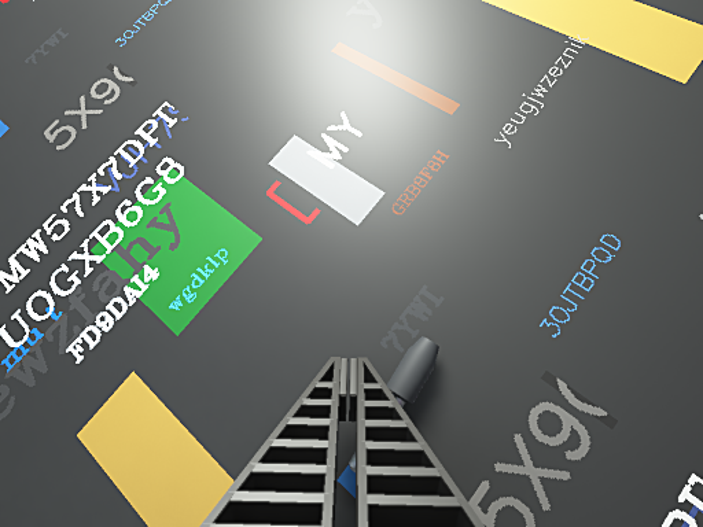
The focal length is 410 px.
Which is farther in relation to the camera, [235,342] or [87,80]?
[87,80]

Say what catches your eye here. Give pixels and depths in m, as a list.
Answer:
- plug [411, 375]: 0.144 m

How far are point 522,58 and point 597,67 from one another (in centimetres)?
3.3

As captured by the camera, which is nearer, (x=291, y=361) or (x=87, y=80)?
(x=291, y=361)

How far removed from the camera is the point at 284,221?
18.4cm

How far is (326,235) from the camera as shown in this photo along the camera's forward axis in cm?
17.9

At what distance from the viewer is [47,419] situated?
17.2cm

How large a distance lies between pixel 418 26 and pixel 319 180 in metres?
0.10

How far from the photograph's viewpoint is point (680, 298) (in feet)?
0.49

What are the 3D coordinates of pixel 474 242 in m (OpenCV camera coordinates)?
(0.051, -0.009, 0.167)

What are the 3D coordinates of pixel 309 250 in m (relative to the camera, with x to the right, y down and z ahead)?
(-0.018, -0.006, 0.178)

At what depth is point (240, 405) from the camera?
161 millimetres

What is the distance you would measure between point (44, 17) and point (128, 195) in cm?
15.9

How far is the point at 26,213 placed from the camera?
0.686 feet

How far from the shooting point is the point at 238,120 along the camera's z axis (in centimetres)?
20.7

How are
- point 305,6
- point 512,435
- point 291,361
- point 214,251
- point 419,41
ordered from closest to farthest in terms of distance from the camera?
point 512,435
point 291,361
point 214,251
point 419,41
point 305,6

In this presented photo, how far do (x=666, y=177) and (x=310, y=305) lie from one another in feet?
0.50

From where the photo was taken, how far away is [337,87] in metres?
0.20
